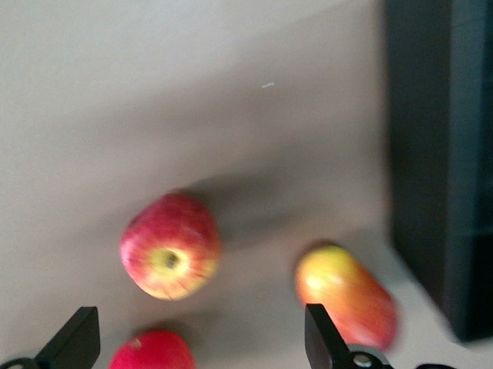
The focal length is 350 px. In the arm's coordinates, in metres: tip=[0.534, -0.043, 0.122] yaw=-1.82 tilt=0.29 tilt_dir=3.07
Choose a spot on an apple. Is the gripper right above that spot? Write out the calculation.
Apple: pixel (170, 248)
Where the gripper would land: (204, 213)
Gap right in the picture: about -0.023 m
Gap up in the picture: about -0.010 m
Picture right, in the arm's axes = (cos(yaw), sin(yaw)) = (cos(-1.82), sin(-1.82)) = (-0.247, -0.969)
Picture up, in the arm's axes = (-sin(yaw), cos(yaw)) = (0.969, -0.247)
Move = gap right * picture right + gap up * picture up = -0.023 * (-0.247, -0.969) + (-0.010) * (0.969, -0.247) = (-0.004, 0.025) m
Target = tip + move = (0.534, -0.043) + (-0.004, 0.025) = (0.530, -0.018) m
Distance to move = sqrt((-0.004)^2 + 0.025^2) = 0.025 m
Lined up (within 0.02 m)? 0.025 >= 0.02, so no
